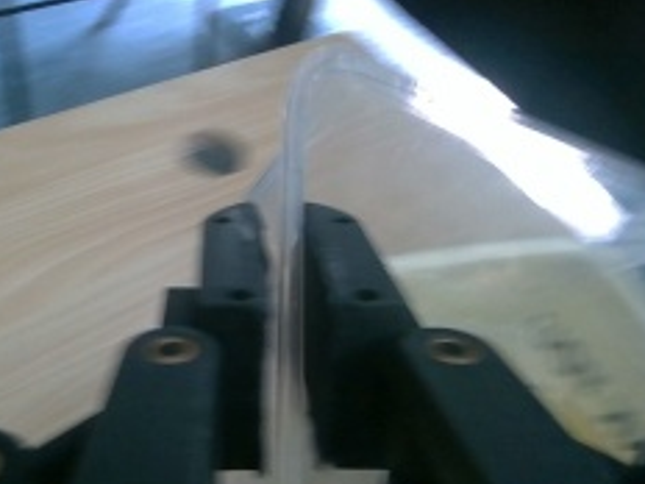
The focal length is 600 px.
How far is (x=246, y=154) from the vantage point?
1.558 feet

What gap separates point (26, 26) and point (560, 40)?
3.870 feet

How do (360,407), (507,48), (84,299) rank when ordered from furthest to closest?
(507,48) > (84,299) > (360,407)

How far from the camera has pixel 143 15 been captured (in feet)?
4.896

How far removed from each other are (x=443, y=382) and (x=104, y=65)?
1429 millimetres

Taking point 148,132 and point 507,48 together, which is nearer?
point 148,132

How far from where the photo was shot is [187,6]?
1.573 metres

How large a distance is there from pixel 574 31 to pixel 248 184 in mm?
1090

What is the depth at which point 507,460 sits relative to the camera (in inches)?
2.34

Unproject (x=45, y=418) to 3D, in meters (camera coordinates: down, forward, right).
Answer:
(0.095, 0.302, -0.147)

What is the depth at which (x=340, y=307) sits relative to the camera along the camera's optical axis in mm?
80

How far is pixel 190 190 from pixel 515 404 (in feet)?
1.269

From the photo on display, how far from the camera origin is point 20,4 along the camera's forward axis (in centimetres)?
134.8

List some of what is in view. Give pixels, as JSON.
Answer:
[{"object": "lid", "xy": [465, 279]}]

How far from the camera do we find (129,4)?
1.498 meters

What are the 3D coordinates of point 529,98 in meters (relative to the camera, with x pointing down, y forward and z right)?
(-0.319, 1.429, 0.449)

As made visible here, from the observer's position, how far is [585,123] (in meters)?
1.360
